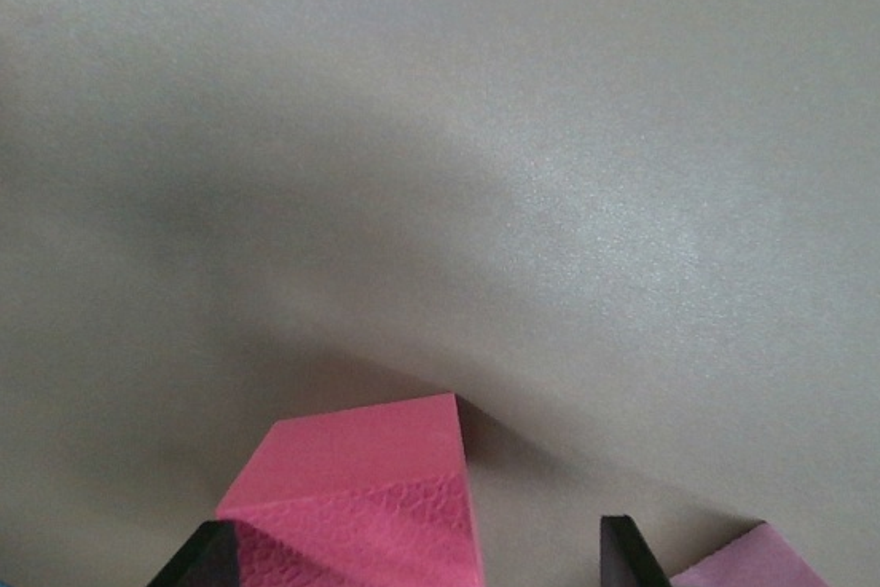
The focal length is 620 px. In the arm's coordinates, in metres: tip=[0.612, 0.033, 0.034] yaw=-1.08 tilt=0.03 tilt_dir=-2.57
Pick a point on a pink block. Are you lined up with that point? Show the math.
Pink block: pixel (364, 584)
Spot straight below the gripper: (420, 525)
Gap right in the picture ≈ -0.012 m
Gap up in the picture ≈ -0.005 m
Picture right, in the arm's axes = (cos(yaw), sin(yaw)) = (cos(-1.08), sin(-1.08)) = (0.471, -0.882)
Picture up, in the arm's axes = (-sin(yaw), cos(yaw)) = (0.882, 0.471)
Move = gap right * picture right + gap up * picture up = -0.012 * (0.471, -0.882) + (-0.005) * (0.882, 0.471) = (-0.010, 0.008) m
Goal = tip + move = (0.612, 0.033) + (-0.010, 0.008) = (0.602, 0.041) m
Length of the move = sqrt((-0.010)^2 + 0.008^2) = 0.013 m
Lined up (within 0.02 m)? 0.013 < 0.02, so yes
